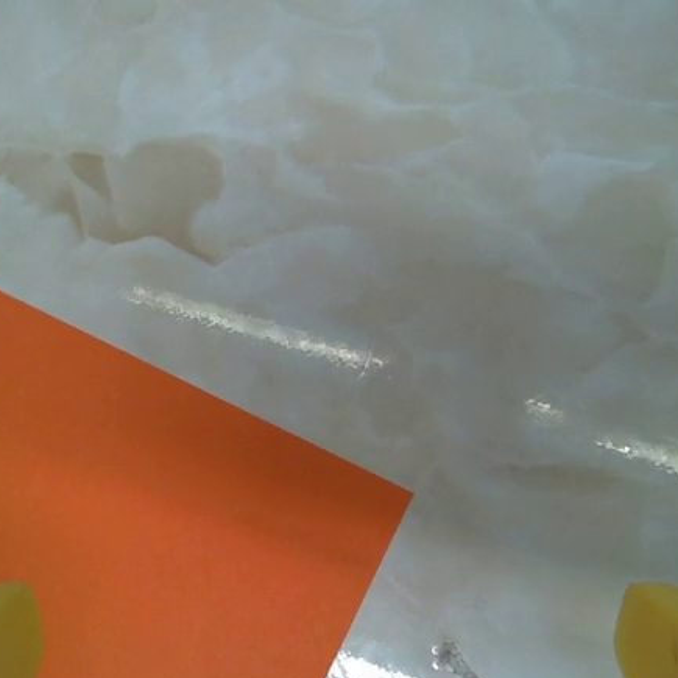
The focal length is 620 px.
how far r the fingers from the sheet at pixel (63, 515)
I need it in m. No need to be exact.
0.09
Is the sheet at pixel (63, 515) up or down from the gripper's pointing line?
down
